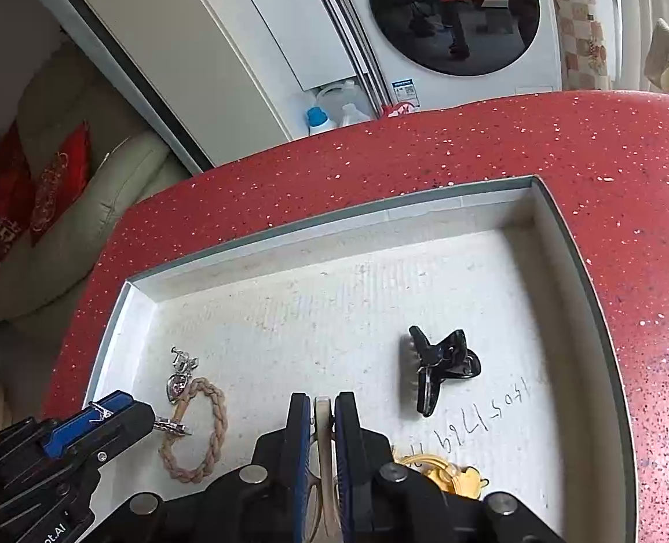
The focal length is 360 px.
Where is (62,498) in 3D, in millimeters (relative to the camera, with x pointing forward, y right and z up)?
(82, -102, -81)

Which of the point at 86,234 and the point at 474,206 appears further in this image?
the point at 86,234

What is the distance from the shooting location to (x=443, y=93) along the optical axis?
1.01 m

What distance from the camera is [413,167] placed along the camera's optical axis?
25.2cm

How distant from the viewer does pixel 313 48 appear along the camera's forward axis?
3.197 ft

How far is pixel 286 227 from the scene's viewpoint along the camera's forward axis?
0.21 meters

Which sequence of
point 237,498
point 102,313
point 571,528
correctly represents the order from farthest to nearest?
point 102,313 → point 571,528 → point 237,498

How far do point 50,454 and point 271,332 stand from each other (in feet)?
0.48

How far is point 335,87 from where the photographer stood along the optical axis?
1.09m

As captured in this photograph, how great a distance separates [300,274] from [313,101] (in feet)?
3.58

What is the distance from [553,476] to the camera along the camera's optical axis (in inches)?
4.17

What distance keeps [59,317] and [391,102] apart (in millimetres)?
1347

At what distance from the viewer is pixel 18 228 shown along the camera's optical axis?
4.080 ft

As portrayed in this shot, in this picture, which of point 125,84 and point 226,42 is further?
point 125,84

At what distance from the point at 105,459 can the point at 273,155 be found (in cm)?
30.4

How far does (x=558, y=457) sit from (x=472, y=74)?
3.723 ft

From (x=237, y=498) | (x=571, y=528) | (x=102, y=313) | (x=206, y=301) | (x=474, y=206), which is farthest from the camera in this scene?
(x=102, y=313)

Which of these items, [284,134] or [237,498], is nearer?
[237,498]

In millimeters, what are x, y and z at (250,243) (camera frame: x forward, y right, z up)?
(215, -51, 18)

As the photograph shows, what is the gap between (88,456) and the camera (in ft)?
0.38

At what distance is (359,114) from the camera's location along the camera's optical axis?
108.5 centimetres

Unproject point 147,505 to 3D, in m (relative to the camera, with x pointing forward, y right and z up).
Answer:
(0.054, -0.038, -0.047)

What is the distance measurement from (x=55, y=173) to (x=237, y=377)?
1.34 m
